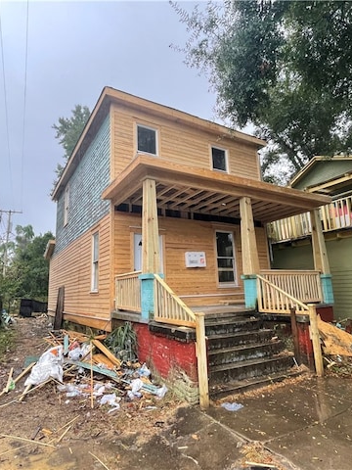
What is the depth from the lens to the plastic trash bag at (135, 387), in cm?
480.1
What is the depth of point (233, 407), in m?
4.125
